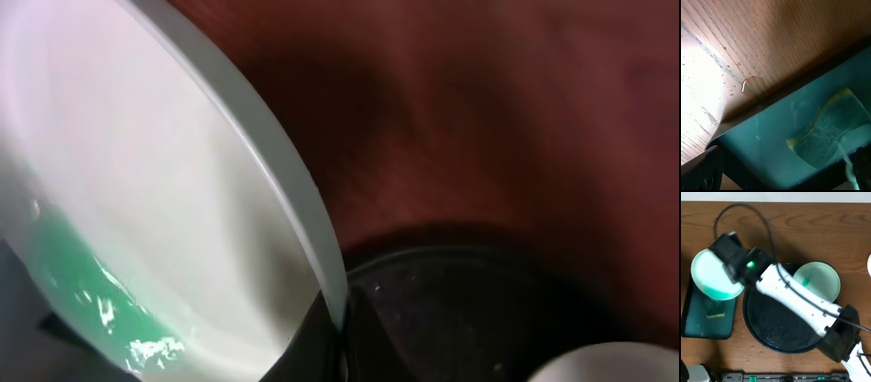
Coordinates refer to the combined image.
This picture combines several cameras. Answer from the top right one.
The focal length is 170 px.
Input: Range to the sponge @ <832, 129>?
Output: Depth: 22.8cm.
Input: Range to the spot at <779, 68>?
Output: Depth: 21.4cm.
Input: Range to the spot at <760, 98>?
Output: Depth: 22.8cm.
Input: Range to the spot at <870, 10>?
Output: Depth: 19.8cm.
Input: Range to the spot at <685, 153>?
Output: Depth: 25.0cm.
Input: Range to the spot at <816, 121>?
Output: Depth: 23.4cm.
